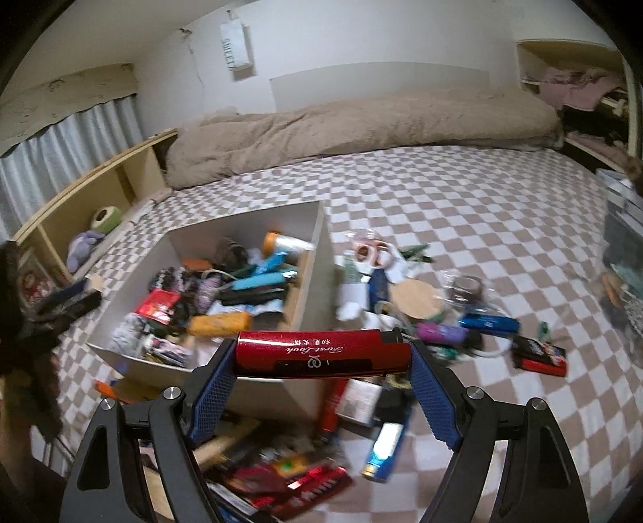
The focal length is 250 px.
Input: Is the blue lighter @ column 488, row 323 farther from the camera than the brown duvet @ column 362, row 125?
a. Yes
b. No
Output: b
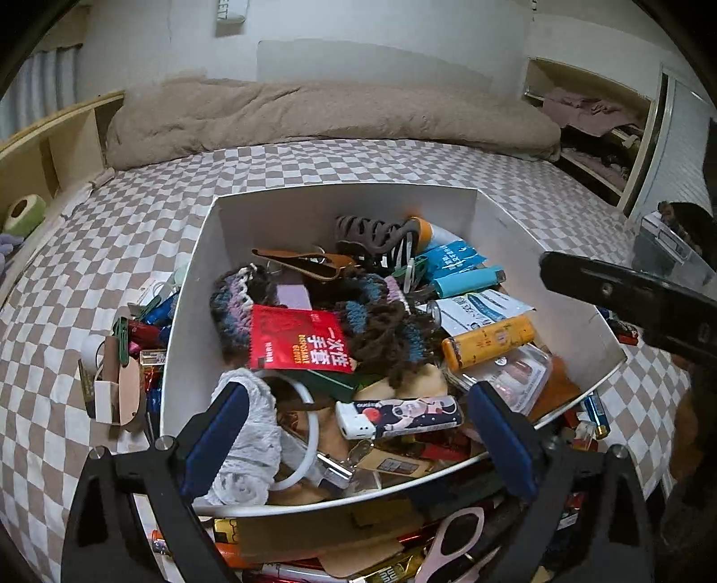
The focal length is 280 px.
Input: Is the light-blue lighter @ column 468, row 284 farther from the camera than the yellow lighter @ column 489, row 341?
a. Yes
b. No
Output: a
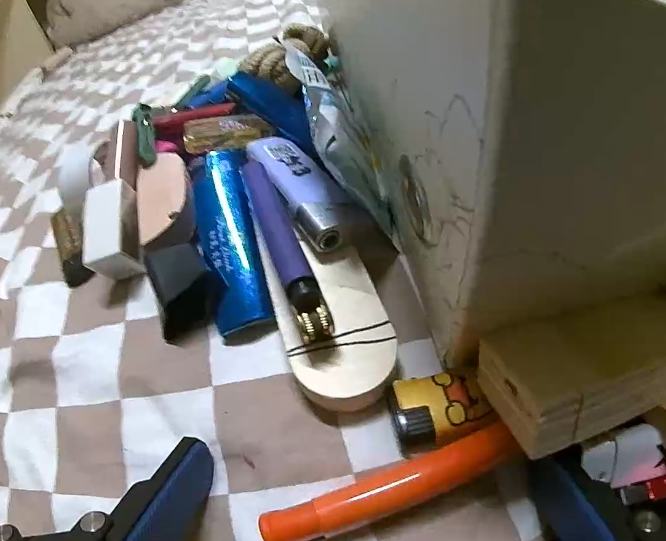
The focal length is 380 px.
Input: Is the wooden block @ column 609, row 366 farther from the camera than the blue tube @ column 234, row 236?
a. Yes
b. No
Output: b
